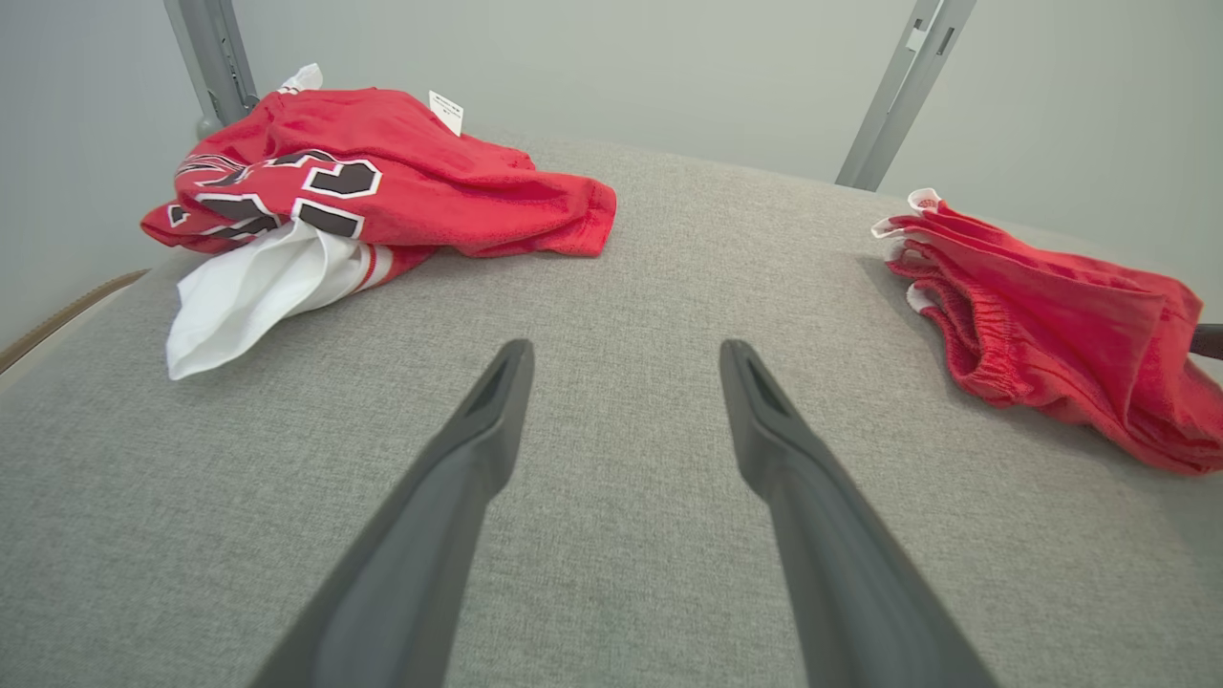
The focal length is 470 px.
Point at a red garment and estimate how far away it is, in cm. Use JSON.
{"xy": [341, 159], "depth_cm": 24.2}
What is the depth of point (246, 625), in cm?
14.6
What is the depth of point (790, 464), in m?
0.073
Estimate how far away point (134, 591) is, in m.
0.146
